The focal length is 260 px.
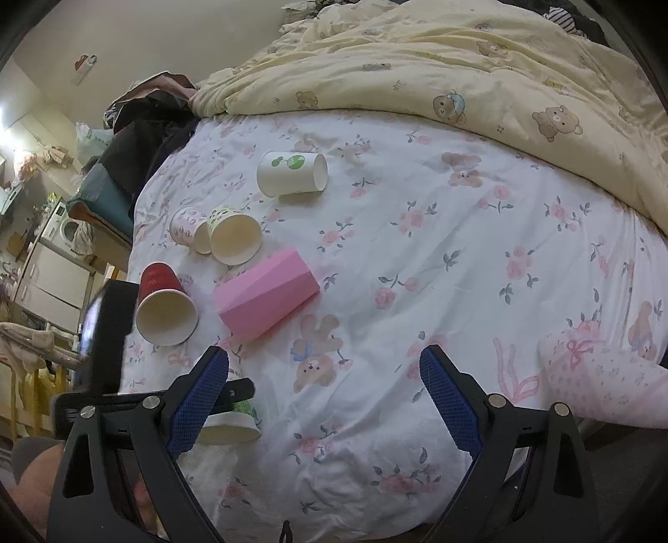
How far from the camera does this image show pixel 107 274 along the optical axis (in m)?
1.609

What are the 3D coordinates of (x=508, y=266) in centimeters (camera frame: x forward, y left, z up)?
(18.8, -16.6, 1.0)

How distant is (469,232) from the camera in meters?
0.223

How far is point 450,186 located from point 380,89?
205 mm

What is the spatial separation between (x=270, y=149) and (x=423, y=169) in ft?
1.009

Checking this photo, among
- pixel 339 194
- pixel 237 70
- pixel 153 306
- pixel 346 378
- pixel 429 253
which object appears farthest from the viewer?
pixel 237 70

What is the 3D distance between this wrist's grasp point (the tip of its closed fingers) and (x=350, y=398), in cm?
9.9

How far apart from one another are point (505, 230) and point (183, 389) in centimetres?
27.5

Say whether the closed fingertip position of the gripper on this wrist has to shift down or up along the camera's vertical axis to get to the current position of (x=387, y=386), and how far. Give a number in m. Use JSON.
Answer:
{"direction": "down", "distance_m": 0.053}

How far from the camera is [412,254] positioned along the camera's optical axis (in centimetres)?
24.4

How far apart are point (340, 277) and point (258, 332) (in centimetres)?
10.1

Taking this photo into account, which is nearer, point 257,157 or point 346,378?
point 346,378

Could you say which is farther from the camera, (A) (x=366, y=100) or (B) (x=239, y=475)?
(A) (x=366, y=100)

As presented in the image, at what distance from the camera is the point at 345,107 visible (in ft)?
1.292

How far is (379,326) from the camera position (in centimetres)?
22.9

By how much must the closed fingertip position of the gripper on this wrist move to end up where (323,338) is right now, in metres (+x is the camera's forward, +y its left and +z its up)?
(0.114, 0.002, -0.022)

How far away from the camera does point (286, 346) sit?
0.833 feet

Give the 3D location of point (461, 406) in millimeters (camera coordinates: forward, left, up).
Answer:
(71, -47, -44)

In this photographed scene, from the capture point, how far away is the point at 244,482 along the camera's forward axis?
185mm

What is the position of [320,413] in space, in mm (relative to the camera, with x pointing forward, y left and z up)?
(200, 3, -117)

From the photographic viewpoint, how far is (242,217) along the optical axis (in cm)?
29.8

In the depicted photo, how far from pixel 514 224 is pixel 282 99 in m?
0.499

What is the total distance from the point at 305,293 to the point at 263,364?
0.089 m

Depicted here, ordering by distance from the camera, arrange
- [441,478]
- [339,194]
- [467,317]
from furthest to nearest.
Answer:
1. [339,194]
2. [467,317]
3. [441,478]

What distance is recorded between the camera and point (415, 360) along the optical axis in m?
0.194

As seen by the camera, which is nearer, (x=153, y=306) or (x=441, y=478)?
(x=441, y=478)

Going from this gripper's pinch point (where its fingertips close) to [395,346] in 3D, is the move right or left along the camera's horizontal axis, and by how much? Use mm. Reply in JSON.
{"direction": "right", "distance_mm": 61}
